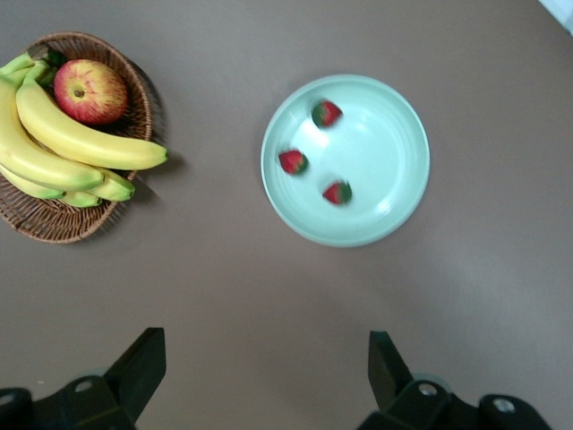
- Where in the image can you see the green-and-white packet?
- Not visible
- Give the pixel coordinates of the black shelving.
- No black shelving in view
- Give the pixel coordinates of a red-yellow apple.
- (90, 92)
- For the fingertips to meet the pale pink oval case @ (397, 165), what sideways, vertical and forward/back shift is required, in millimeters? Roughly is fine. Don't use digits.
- No pale pink oval case in view
